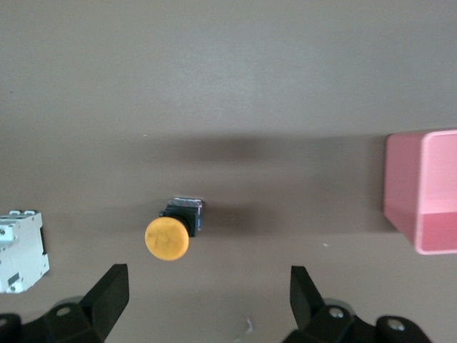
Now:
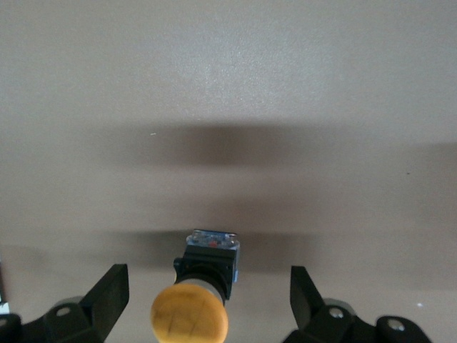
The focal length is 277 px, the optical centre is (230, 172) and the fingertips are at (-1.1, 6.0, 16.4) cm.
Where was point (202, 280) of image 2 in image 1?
[175, 218]
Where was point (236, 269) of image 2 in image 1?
[198, 218]
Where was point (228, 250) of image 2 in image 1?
[193, 207]
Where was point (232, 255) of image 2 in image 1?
[196, 209]
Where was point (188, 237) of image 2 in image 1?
[169, 201]
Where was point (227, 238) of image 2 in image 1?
[195, 202]
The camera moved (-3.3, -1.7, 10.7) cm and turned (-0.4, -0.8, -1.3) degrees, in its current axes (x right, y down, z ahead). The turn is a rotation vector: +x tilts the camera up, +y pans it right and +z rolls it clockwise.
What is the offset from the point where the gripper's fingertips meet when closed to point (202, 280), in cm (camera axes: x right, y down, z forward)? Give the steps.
In image 1: (175, 218)
Lens distortion: small
Without the rotation = (175, 218) rotated by (0.4, 0.8, 1.3) degrees = (178, 215)
Parallax in y = 215 - 280 = -65 px
Pixels from centre = 215 - 172 = 43 px
Depth = (focal length * move down - pixels from centre * move ahead) / parallax = (277 * (-1.7) - 43 * 10.7) / (-65) = (-470.9 - 460.1) / (-65) = -931 / (-65) = 14.3 cm
Right of the camera = (x - centre x) * depth / focal length = (202 - 230) * 14.3 / 277 = -1.4 cm
Down from the camera = (y - centre y) * depth / focal length = (280 - 172) * 14.3 / 277 = 5.6 cm
Offset = (right, down, depth) - fingertips = (-1.4, 5.6, 14.3) - (-1.1, 6.0, 16.4) = (-0.3, -0.4, -2.1) cm
Would closing now pinch that exact spot? yes
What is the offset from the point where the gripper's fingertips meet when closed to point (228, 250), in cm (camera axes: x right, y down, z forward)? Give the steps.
In image 1: (193, 207)
Lens distortion: small
Without the rotation = (193, 207) rotated by (0.4, 0.8, 1.3) degrees = (196, 204)
Parallax in y = 204 - 250 = -46 px
Pixels from centre = 204 - 172 = 32 px
Depth = (focal length * move down - pixels from centre * move ahead) / parallax = (277 * (-1.7) - 32 * 10.7) / (-46) = (-470.9 - 342.4) / (-46) = -813.3 / (-46) = 17.7 cm
Right of the camera = (x - centre x) * depth / focal length = (228 - 230) * 17.7 / 277 = -0.1 cm
Down from the camera = (y - centre y) * depth / focal length = (250 - 172) * 17.7 / 277 = 5.0 cm
Offset = (right, down, depth) - fingertips = (-0.1, 5.0, 17.7) - (-1.1, 6.0, 16.4) = (1.0, -1.0, 1.3) cm
Would closing now pinch that exact spot? maybe
